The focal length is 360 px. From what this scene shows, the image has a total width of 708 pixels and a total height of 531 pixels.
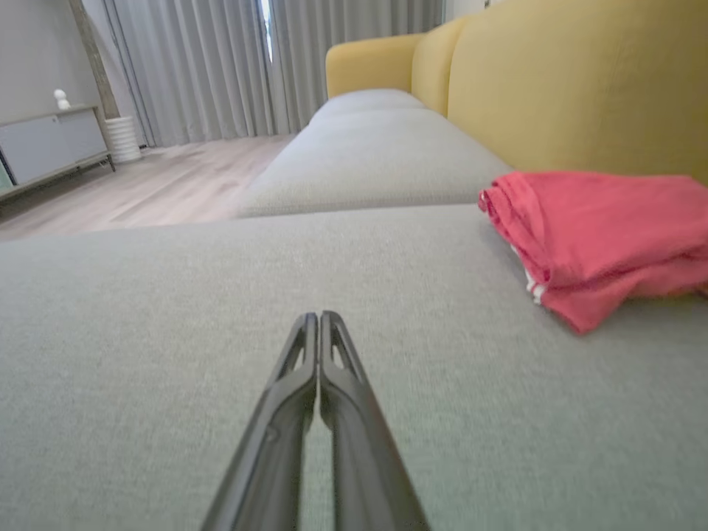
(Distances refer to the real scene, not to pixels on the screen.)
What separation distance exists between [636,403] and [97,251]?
1.649 feet

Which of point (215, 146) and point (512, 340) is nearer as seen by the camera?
point (512, 340)

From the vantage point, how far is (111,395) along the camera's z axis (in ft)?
0.677

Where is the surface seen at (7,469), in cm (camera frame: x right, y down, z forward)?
(-19.2, 11.3, 16.8)

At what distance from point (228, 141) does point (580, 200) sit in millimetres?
3615

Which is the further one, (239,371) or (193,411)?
(239,371)

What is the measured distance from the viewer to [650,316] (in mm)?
256

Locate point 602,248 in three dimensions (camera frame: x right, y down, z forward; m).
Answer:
(0.160, -0.010, 0.251)

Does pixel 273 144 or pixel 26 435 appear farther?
pixel 273 144

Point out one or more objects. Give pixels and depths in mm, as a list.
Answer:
- yellow backrest (579, 89): 582 mm

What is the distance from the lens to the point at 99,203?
6.526 ft

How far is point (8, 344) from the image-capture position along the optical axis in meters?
0.252

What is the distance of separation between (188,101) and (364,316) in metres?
3.987

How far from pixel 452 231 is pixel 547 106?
435 mm

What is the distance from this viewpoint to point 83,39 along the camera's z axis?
2.705 m

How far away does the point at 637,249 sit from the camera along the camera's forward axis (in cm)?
24.3

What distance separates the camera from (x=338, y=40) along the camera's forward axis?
3.277m

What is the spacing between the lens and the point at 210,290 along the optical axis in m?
0.298
